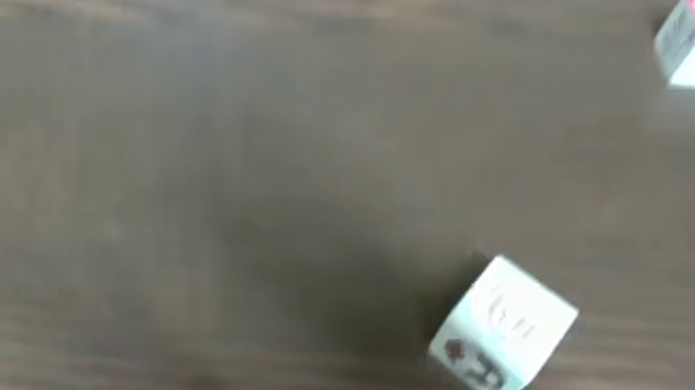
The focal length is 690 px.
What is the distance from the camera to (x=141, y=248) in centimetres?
24.7

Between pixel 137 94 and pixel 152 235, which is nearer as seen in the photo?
pixel 152 235

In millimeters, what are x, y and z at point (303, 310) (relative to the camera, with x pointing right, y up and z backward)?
(-16, -40, -243)

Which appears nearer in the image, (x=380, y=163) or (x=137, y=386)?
(x=137, y=386)

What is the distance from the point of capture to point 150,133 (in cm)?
27.6

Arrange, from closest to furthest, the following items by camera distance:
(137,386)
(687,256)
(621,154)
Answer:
(137,386)
(687,256)
(621,154)

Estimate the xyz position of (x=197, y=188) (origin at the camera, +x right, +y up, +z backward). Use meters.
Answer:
(-0.059, 0.003, -0.264)

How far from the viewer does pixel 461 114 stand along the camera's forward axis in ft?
0.999

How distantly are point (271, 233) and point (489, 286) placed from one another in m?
0.081

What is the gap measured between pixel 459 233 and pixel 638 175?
0.085 metres

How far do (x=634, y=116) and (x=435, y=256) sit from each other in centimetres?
12.1

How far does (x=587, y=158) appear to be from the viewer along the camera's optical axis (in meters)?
0.300

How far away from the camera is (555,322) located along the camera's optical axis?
8.69 inches

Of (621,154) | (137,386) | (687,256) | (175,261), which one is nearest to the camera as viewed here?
(137,386)

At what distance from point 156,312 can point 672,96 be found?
0.246 metres

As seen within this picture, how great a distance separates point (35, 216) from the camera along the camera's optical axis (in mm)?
247

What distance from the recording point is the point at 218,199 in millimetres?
263

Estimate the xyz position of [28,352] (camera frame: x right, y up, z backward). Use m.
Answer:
(-0.106, -0.053, -0.220)

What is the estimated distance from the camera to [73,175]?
0.259m

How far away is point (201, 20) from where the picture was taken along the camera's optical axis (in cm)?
31.5

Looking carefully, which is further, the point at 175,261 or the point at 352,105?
the point at 352,105

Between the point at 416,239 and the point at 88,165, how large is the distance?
13.0 cm

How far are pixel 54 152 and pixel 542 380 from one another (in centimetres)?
19.9
